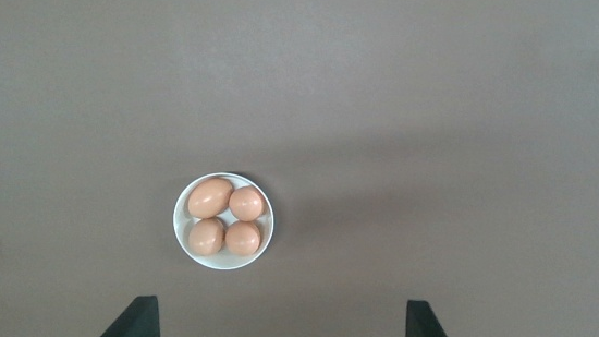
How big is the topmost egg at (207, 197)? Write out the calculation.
Physical size ≈ 4.8 cm
Edges: (188, 197), (229, 197)
Size in pixels = 229 - 188 = 41 px
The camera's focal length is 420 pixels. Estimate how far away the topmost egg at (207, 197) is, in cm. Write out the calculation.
Distance = focal length · physical size / size in pixels = 420 · 4.8 / 41 = 49.2 cm
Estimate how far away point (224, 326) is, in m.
0.573
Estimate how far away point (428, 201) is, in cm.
55.6
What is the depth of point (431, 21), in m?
0.523
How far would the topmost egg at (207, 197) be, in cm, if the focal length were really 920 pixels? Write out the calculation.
Distance = focal length · physical size / size in pixels = 920 · 4.8 / 41 = 107.7 cm
